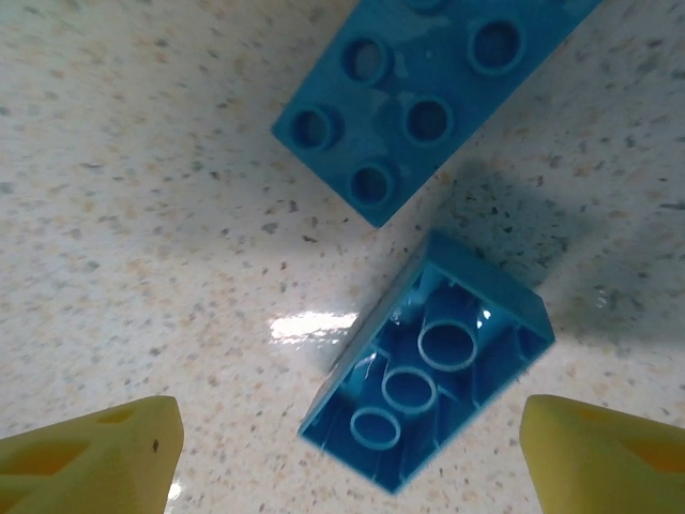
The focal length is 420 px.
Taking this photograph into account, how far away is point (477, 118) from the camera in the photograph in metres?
0.077

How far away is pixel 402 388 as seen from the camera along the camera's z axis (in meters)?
0.104

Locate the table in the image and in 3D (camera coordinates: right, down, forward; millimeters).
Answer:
(127, 214), at (-68, -15, 131)

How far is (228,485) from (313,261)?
0.110m

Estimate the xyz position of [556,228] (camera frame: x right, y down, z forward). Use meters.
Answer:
(0.050, -0.008, 0.098)

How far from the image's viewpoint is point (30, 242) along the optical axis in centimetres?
14.7

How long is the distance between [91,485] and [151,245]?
0.084m

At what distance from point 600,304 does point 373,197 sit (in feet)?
0.208

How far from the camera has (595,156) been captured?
0.298ft

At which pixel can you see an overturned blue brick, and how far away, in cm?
[428, 375], 9.7 cm

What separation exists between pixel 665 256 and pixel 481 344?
0.046 metres

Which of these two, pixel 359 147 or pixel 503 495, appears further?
pixel 503 495

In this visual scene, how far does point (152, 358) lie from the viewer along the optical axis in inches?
5.98

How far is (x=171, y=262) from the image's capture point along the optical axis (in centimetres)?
13.3

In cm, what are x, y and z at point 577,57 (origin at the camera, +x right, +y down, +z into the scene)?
(4.8, -4.2, 8.5)

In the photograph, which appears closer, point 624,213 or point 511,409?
point 624,213

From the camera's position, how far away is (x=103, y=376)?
0.164m

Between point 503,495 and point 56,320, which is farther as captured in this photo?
point 56,320

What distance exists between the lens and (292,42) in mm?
98
